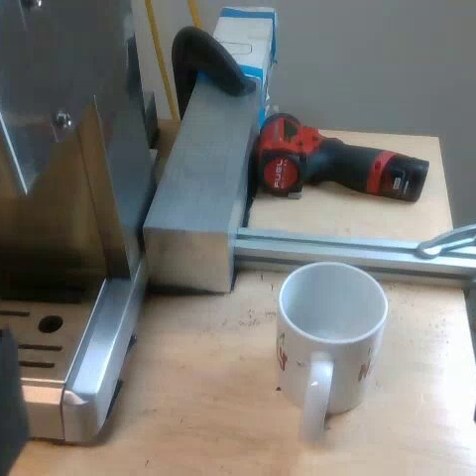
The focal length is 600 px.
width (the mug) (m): 0.075
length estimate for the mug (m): 0.121
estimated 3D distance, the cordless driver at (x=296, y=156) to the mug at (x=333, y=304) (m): 0.219
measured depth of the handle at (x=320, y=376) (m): 0.418
